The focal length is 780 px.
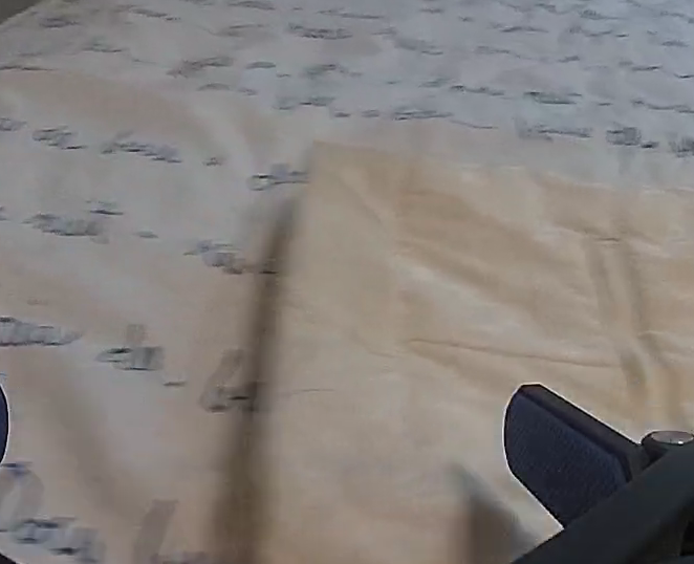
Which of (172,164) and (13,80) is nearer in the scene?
(172,164)

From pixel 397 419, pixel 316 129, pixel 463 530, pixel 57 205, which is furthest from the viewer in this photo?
pixel 316 129

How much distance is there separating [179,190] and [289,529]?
7.06 inches

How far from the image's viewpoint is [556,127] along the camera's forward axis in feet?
1.261

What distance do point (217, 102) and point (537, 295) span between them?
20.0 centimetres

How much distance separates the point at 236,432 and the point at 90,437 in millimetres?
39

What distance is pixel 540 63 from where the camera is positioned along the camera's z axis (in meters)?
0.477

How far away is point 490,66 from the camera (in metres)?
0.464

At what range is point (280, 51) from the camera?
0.457 meters

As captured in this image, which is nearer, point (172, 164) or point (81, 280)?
point (81, 280)

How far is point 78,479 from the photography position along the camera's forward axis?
0.185 meters

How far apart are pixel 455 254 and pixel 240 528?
0.122 m

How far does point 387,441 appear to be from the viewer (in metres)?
0.196

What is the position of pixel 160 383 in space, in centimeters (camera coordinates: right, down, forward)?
(-5.3, 3.0, 21.9)

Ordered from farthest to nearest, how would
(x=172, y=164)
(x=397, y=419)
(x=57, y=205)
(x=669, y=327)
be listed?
(x=172, y=164)
(x=57, y=205)
(x=669, y=327)
(x=397, y=419)

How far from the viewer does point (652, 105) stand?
43.0cm

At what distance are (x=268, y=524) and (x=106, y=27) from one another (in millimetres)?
410

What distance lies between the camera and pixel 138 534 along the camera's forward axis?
0.570ft

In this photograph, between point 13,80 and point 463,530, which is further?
point 13,80

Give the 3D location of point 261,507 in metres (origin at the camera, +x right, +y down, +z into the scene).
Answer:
(-0.019, 0.052, 0.174)

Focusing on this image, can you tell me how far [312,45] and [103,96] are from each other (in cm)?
15.1

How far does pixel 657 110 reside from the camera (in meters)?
0.421

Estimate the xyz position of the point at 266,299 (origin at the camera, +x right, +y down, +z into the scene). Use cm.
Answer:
(-2.7, 0.6, 25.9)
